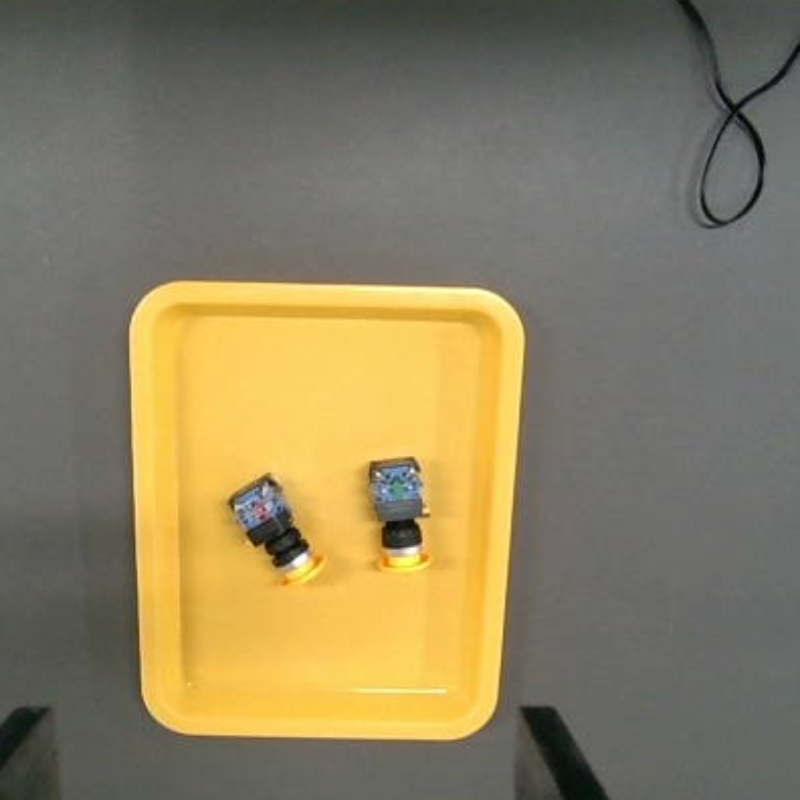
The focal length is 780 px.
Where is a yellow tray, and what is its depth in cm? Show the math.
Position in the image: (318, 356)
Endpoints: (318, 739), (329, 286)
Apparent size = sqrt((329 - 318)^2 + (739 - 286)^2) = 453 px
Physical size ≈ 33.6 cm
Distance = focal length * physical size / apparent size = 780 * 33.6 / 453 = 57.9 cm
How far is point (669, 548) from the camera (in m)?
0.58
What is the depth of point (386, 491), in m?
0.55
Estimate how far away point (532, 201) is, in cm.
53.1
